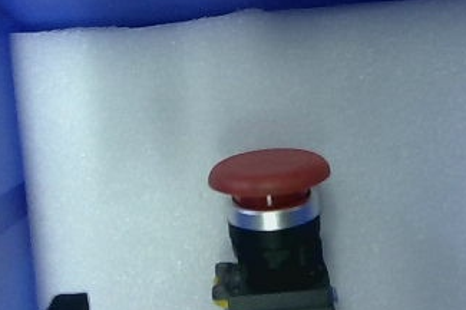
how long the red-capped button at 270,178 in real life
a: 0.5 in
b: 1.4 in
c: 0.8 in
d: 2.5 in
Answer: b: 1.4 in
